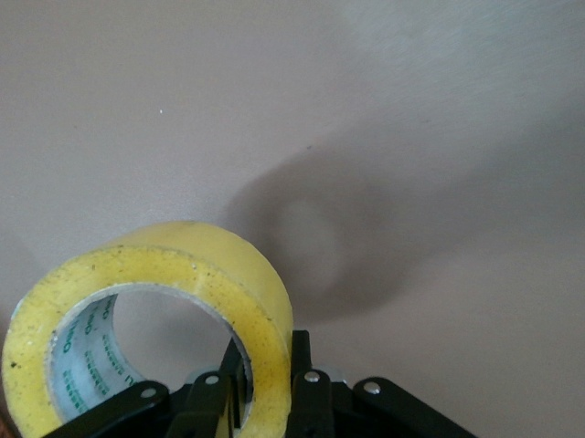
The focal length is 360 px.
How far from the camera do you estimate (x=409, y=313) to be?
23.5cm

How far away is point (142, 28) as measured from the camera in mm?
227

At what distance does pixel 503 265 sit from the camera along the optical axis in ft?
0.711

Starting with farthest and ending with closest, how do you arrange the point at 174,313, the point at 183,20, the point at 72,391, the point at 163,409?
the point at 174,313 > the point at 183,20 > the point at 72,391 > the point at 163,409

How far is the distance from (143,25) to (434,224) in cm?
22.5

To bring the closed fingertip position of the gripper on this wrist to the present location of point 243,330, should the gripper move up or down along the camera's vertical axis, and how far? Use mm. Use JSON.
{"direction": "up", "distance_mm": 22}

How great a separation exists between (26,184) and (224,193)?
0.532ft

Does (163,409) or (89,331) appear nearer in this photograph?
(163,409)

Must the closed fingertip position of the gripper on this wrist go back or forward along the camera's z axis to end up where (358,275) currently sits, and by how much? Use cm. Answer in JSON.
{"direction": "forward", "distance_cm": 7.2}

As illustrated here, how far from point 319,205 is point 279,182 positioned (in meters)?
0.030

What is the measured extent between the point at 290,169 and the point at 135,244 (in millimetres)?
133

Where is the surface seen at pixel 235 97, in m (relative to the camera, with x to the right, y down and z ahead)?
(-0.038, -0.079, 0.226)

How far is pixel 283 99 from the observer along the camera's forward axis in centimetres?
22.1

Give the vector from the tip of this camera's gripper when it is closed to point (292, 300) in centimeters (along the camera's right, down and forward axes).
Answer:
(0.9, -0.4, 8.3)

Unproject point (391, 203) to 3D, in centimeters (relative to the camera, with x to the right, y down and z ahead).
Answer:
(6.1, -1.0, 22.2)

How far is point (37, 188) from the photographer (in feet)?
0.882

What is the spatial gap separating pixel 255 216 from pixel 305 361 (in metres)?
0.126

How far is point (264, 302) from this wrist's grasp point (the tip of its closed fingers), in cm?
5.3

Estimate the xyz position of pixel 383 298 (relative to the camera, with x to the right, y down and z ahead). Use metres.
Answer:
(0.059, 0.052, 0.236)

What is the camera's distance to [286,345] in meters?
0.124

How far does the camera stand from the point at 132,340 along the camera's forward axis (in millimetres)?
281

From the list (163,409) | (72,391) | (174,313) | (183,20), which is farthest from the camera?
(174,313)

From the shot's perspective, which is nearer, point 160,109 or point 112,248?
point 112,248

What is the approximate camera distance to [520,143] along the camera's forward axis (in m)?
0.201

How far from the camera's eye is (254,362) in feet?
0.399

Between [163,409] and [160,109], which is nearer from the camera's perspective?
[163,409]

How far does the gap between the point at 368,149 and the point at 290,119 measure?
0.173 feet
